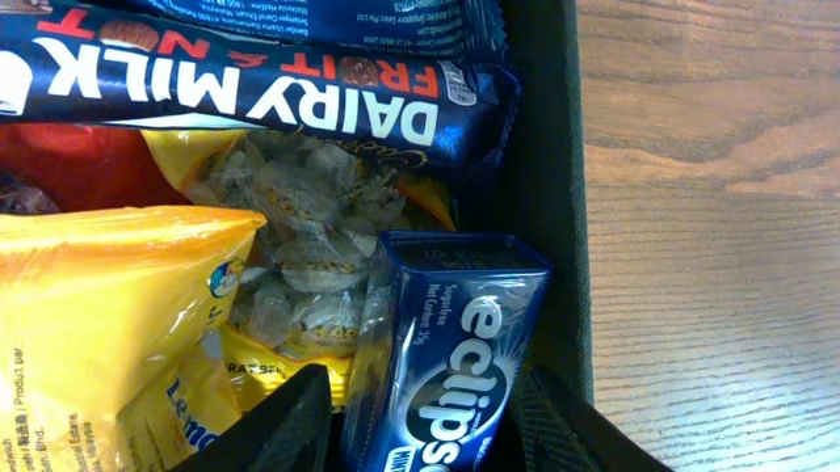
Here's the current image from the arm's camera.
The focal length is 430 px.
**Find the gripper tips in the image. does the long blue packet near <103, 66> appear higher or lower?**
higher

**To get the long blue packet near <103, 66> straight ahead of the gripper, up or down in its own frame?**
up

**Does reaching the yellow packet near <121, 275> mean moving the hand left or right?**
left

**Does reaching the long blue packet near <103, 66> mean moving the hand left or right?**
left

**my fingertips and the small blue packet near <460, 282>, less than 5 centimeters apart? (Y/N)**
Y

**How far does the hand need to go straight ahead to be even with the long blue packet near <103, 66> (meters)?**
0.012 meters

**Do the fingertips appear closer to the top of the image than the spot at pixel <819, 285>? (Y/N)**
N

